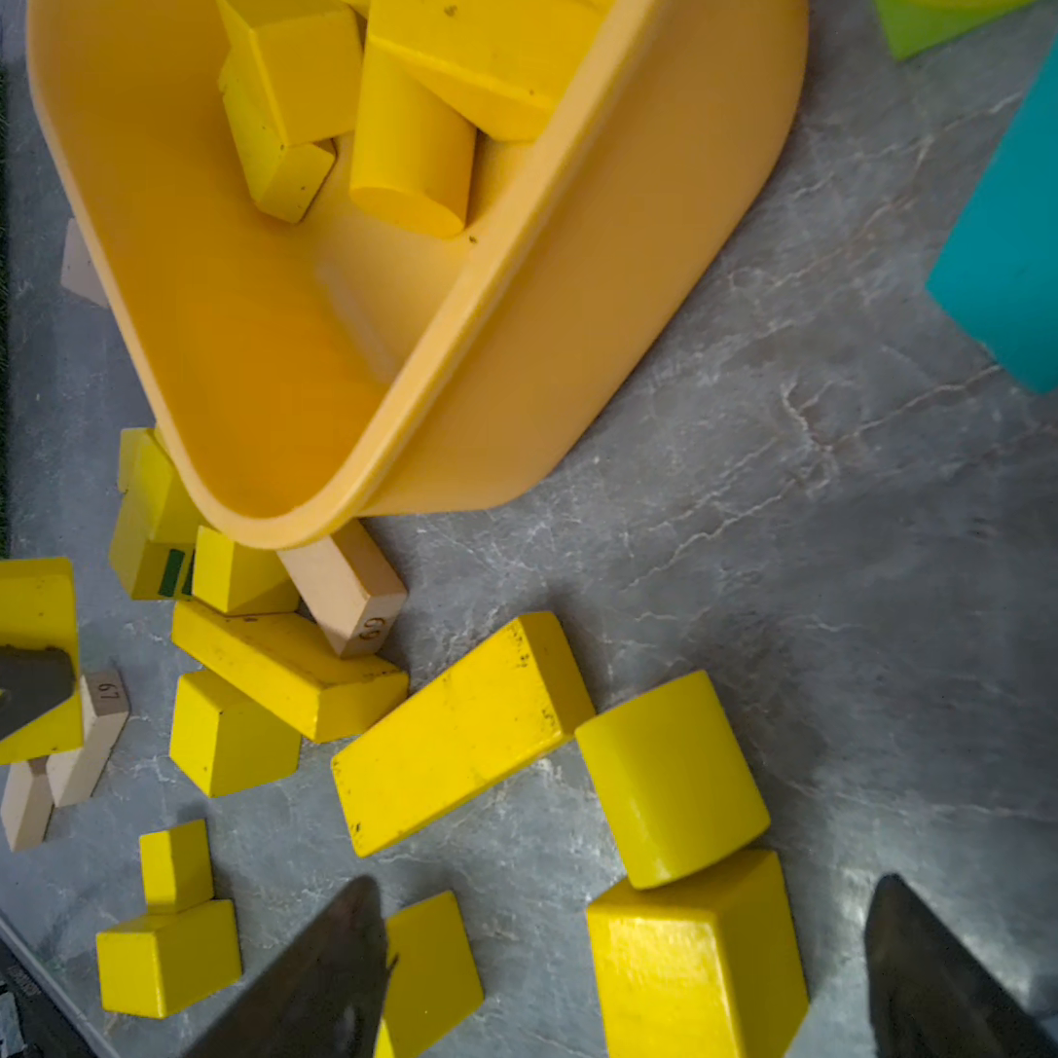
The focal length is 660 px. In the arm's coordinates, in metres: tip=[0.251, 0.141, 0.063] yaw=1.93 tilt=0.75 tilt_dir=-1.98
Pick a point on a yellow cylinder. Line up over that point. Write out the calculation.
Yellow cylinder: at (669, 779)
Going straight down, the gripper lands at: (703, 855)
Gap right in the image ~ -0.008 m
Gap up in the image ~ 0.010 m
Image right, in the arm's axes = (cos(yaw), sin(yaw)) = (cos(1.93), sin(1.93)) = (-0.352, 0.936)
Image up, in the arm's axes = (-sin(yaw), cos(yaw)) = (-0.936, -0.352)
Move = gap right * image right + gap up * image up = -0.008 * (-0.352, 0.936) + 0.010 * (-0.936, -0.352) = (-0.007, -0.011) m
Target = tip + move = (0.251, 0.141) + (-0.007, -0.011) = (0.244, 0.130) m
Length of the move = sqrt((-0.007)**2 + (-0.011)**2) = 0.013 m
Lined up to begin with (within 0.02 m)? 0.013 < 0.02, so yes
